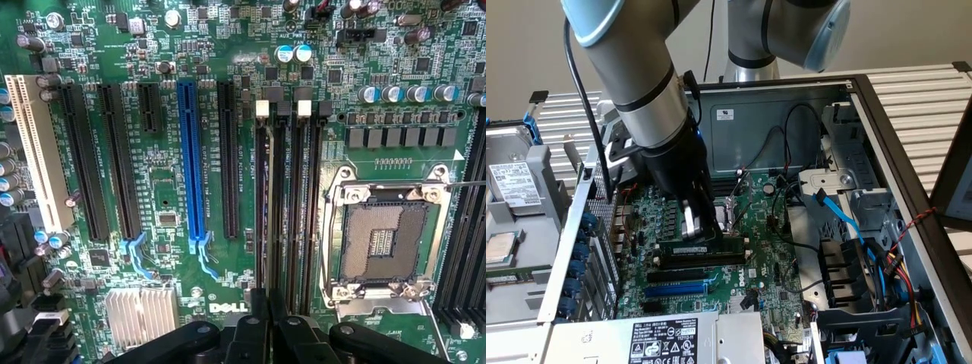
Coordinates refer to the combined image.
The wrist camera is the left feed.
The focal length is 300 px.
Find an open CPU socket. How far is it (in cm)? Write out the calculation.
Pixel: (384, 236)
Endpoints: (322, 236), (442, 235)
Span in pixels = sqrt((442 - 322)**2 + (236 - 235)**2) = 120 px
Physical span ~ 7.8 cm
Distance from the camera = focal length * physical span / span in pixels = 300 * 7.8 / 120 = 19.5 cm
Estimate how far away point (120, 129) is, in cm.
16.0
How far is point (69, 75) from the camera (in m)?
0.16
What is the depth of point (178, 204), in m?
0.18
